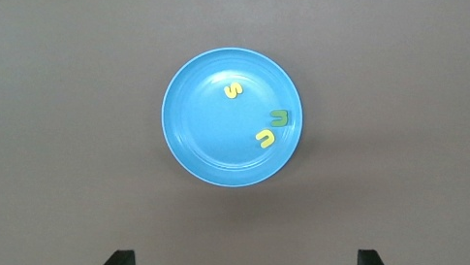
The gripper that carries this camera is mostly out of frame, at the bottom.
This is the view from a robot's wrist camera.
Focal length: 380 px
The gripper is lined up with the blue plate at <233, 111> once it moves 5 cm left and 4 cm up.
Depth-wise, along the approach, the blue plate at <233, 111> lies in front of the fingers by 38 cm.
